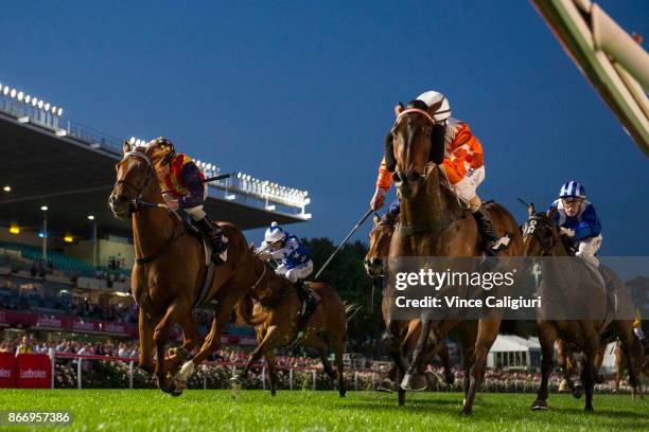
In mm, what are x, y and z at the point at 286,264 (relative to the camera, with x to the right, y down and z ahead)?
(-770, 987, 16062)

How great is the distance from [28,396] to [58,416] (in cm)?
508

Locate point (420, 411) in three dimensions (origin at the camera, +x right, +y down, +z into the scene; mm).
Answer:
(1023, 2086, 8375)

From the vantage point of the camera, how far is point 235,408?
25.9 ft

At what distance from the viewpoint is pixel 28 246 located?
60906 mm

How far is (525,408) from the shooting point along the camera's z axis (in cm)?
1155

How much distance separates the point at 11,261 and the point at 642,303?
3915 centimetres

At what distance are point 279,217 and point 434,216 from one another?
56.0 m

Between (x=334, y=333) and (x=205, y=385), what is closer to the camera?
(x=334, y=333)

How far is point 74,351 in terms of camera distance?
25.2 metres

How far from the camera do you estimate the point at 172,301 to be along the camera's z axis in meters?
8.91

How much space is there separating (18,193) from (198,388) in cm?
3457

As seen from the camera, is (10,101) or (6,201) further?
(6,201)

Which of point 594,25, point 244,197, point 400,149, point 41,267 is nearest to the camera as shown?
point 594,25

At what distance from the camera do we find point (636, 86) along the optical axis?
2561 mm

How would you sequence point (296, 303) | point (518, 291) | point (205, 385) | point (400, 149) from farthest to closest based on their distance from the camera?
point (205, 385), point (296, 303), point (518, 291), point (400, 149)

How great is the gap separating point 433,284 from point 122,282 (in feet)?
178

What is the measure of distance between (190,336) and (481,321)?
366 cm

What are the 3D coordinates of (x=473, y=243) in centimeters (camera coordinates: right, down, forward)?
(154, 28, 812)

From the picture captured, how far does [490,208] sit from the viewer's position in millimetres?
9773

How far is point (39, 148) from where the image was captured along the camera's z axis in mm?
44344

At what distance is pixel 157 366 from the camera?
872cm

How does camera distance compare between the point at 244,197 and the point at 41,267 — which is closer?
the point at 41,267
